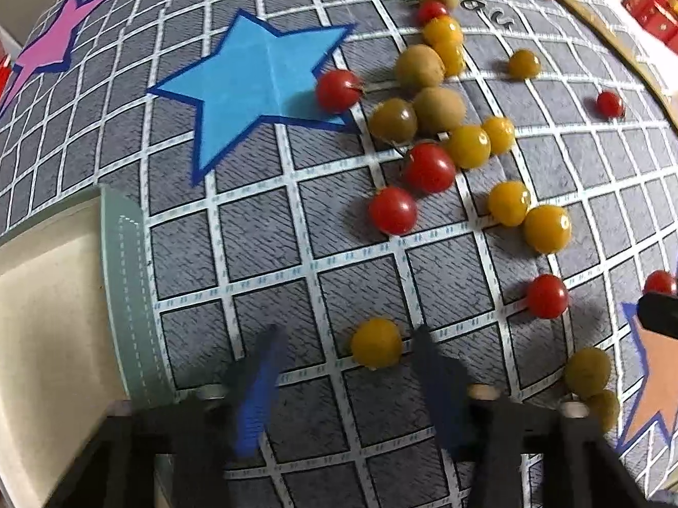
If the small yellow tomato @ (x=507, y=204) should be pushed away from the red cherry tomato @ (x=394, y=211), do the fingers go on its right or left side in the camera image?
A. right B. left
-> B.
If the robot clears objects from right to left in the image, which does it pick first, the red cherry tomato @ (x=394, y=211) or the small yellow tomato @ (x=507, y=204)?
A. the red cherry tomato B. the small yellow tomato
-> B.
